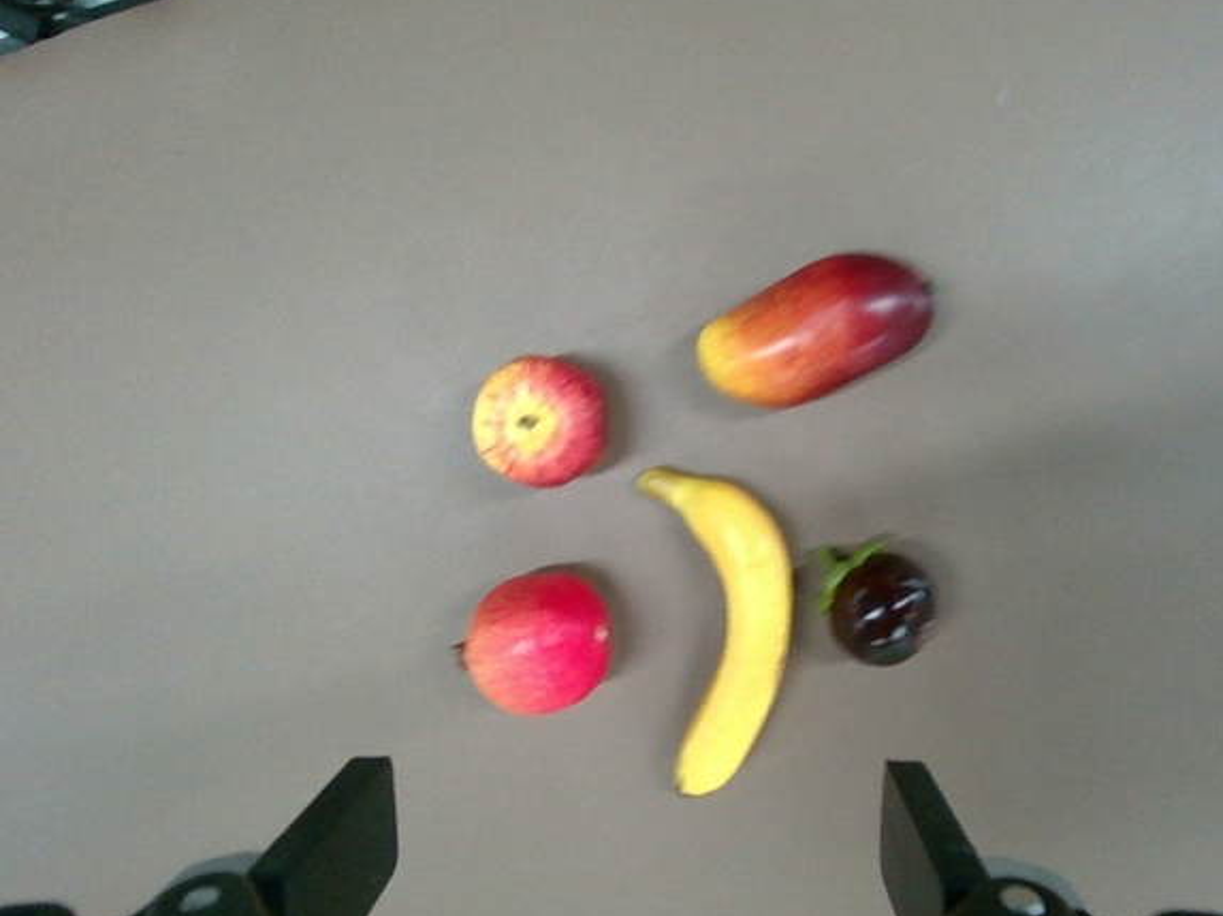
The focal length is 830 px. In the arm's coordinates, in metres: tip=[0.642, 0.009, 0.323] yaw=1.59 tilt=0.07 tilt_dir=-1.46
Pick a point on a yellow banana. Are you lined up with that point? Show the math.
Yellow banana: at (735, 622)
Going straight down, the gripper lands at: (711, 553)
Gap right in the image ≈ 0.012 m
Gap up in the image ≈ -0.038 m
Image right, in the arm's axes = (cos(yaw), sin(yaw)) = (cos(1.59), sin(1.59)) = (-0.019, 1.000)
Image up, in the arm's axes = (-sin(yaw), cos(yaw)) = (-1.000, -0.019)
Move = gap right · image right + gap up · image up = 0.012 · (-0.019, 1.000) + (-0.038) · (-1.000, -0.019) = (0.038, 0.013) m
Target = tip + move = (0.642, 0.009) + (0.038, 0.013) = (0.680, 0.022) m
Distance to move = √(0.038² + 0.013²) = 0.040 m
Lined up (within 0.02 m)? 0.040 ≥ 0.02, so no
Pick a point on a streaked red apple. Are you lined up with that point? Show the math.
Streaked red apple: at (536, 421)
Going straight down, the gripper lands at: (711, 553)
Gap right in the image ≈ -0.086 m
Gap up in the image ≈ 0.075 m
Image right, in the arm's axes = (cos(yaw), sin(yaw)) = (cos(1.59), sin(1.59)) = (-0.019, 1.000)
Image up, in the arm's axes = (-sin(yaw), cos(yaw)) = (-1.000, -0.019)
Move = gap right · image right + gap up · image up = -0.086 · (-0.019, 1.000) + 0.075 · (-1.000, -0.019) = (-0.073, -0.087) m
Target = tip + move = (0.642, 0.009) + (-0.073, -0.087) = (0.569, -0.078) m
Distance to move = √((-0.073)² + (-0.087)²) = 0.114 m
Lined up (within 0.02 m)? 0.114 ≥ 0.02, so no
